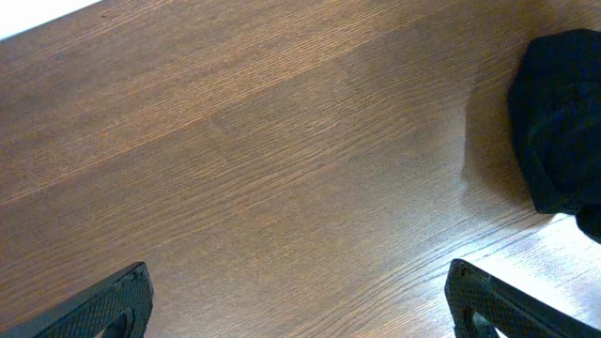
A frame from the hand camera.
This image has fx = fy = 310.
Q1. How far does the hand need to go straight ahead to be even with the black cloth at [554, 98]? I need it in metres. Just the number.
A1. 0.232

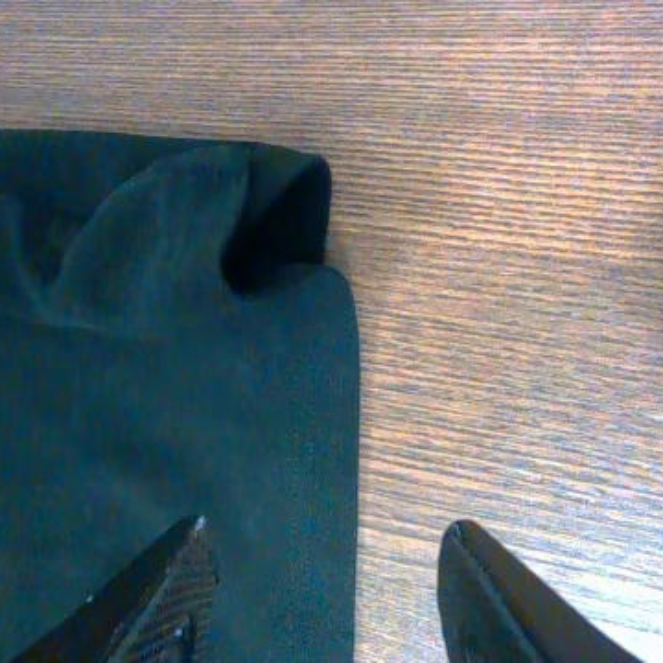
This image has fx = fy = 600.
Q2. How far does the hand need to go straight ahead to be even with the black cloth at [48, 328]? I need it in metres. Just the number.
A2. 0.118

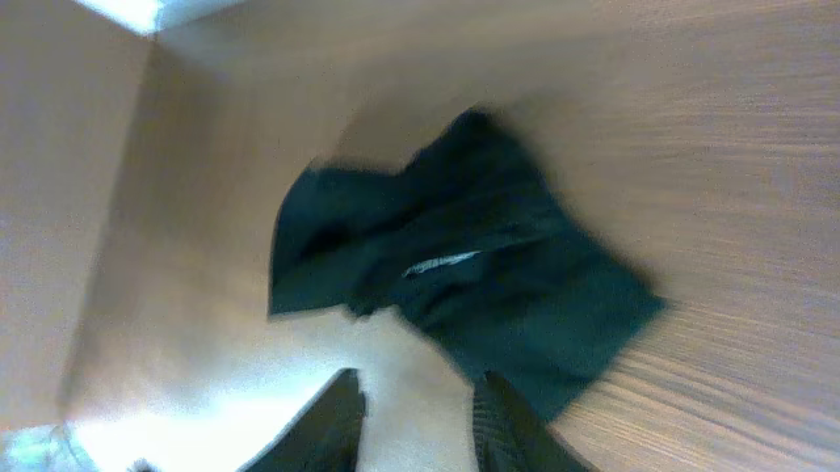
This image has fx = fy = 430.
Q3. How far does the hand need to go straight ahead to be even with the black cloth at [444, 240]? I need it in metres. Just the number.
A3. 0.245

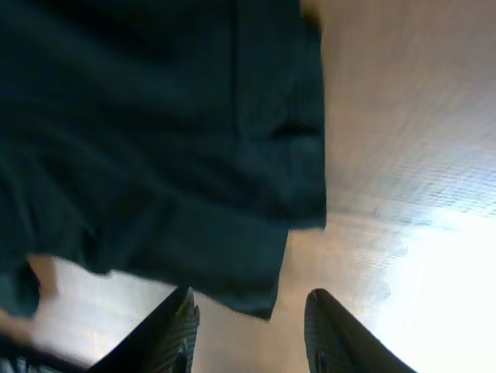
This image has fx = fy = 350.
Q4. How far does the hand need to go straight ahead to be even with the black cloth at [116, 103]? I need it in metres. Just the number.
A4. 0.174

